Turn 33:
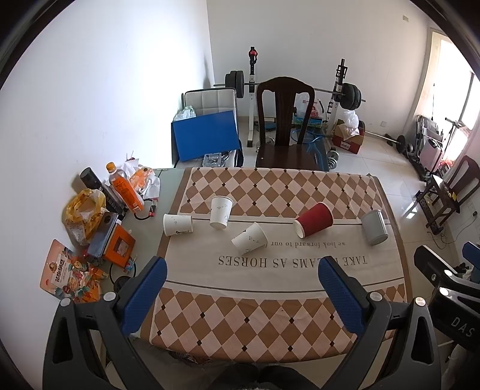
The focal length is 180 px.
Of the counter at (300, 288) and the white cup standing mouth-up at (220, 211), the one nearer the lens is the counter.
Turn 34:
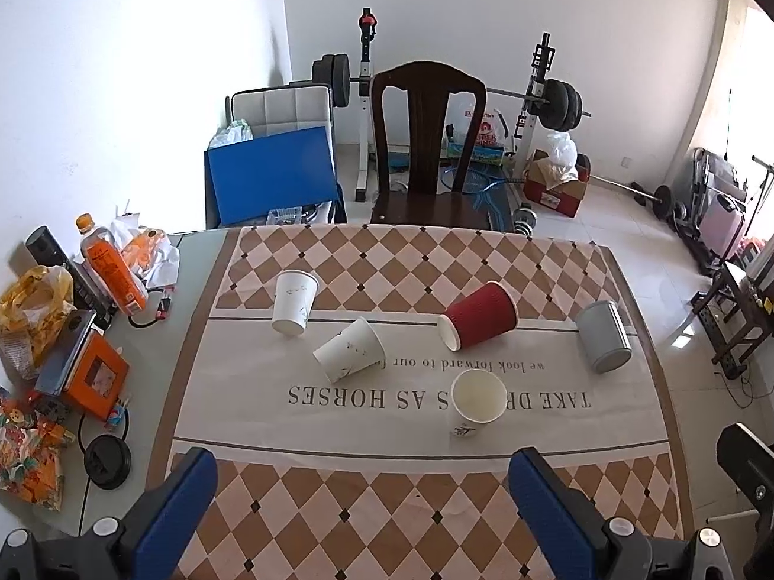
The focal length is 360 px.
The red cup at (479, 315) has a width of 77 mm.
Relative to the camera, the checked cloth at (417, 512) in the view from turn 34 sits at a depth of 438 mm.
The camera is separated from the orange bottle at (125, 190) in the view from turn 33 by 544 mm.
